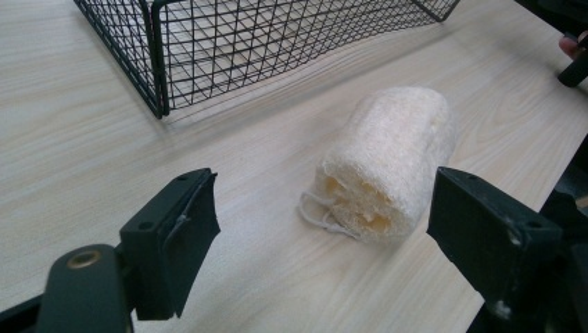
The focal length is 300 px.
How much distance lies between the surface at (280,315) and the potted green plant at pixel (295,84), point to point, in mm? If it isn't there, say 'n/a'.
n/a
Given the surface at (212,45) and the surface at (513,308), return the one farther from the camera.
The surface at (212,45).
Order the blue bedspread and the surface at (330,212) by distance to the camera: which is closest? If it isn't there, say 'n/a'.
n/a
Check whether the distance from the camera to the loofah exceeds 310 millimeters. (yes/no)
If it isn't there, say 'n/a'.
No.
